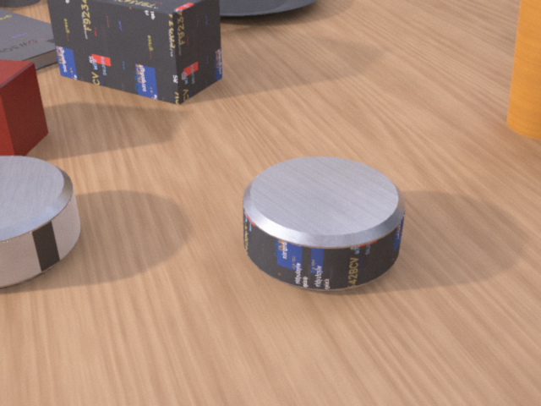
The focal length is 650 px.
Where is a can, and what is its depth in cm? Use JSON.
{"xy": [323, 223], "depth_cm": 31.7}
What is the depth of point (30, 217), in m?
0.32
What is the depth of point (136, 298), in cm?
32.4
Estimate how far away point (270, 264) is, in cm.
32.7
